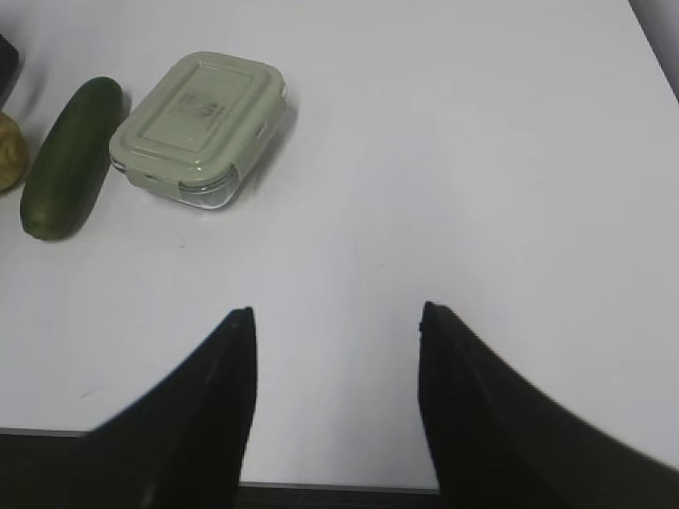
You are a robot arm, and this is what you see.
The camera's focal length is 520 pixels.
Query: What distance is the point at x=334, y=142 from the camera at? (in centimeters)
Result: roughly 47.3 cm
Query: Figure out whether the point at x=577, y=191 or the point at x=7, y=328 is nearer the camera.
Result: the point at x=7, y=328
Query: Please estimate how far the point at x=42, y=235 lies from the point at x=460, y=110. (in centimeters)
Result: roughly 37.2 cm
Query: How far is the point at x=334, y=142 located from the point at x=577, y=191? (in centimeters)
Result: roughly 21.2 cm
